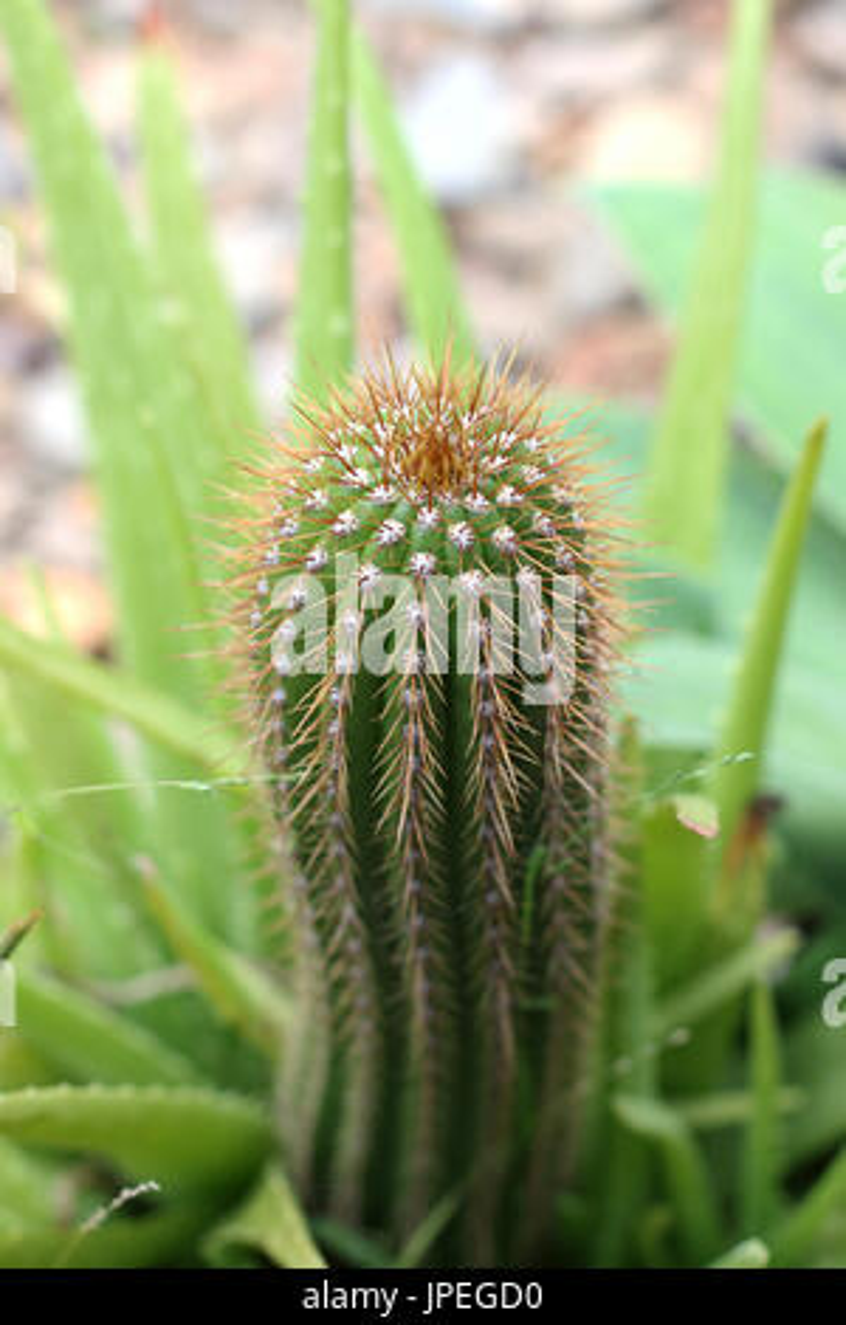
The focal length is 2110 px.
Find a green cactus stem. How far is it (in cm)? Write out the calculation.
Position in the image: (432, 785)
Endpoints: (424, 370), (466, 1250)
Apparent span = √((466 - 424)² + (1250 - 370)²) = 881 px
Real span ≈ 17.1 cm
Depth = focal length × real span / apparent span = 2110 × 17.1 / 881 = 41.0 cm
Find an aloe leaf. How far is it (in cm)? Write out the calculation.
Position in the image: (765, 649)
Endpoints: (726, 841), (822, 424)
Apparent span = √((822 - 726)² + (841 - 424)²) = 428 px
Real span ≈ 9.9 cm
Depth = focal length × real span / apparent span = 2110 × 9.9 / 428 = 48.8 cm
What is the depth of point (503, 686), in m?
0.39
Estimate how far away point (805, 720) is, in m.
0.55
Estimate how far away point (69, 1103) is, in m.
0.43
